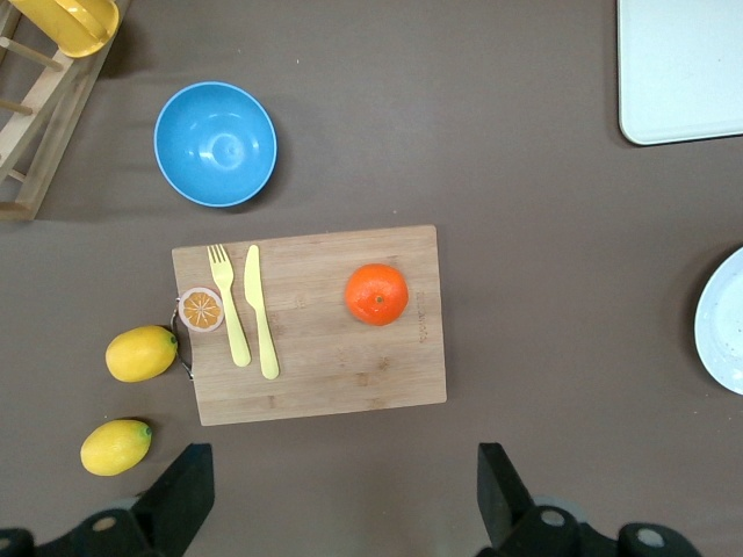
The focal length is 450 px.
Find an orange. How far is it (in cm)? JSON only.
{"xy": [377, 287], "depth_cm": 51.9}
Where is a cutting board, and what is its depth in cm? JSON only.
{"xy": [341, 364], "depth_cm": 59.0}
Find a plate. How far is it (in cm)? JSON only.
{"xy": [718, 324], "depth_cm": 61.1}
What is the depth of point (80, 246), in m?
0.56
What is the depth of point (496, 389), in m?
0.62
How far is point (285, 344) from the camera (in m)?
0.58
